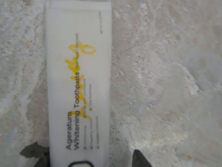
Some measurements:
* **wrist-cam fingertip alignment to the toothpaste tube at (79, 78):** 0.3 inches left, then 1.8 inches up
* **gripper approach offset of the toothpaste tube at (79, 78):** 0.5 inches
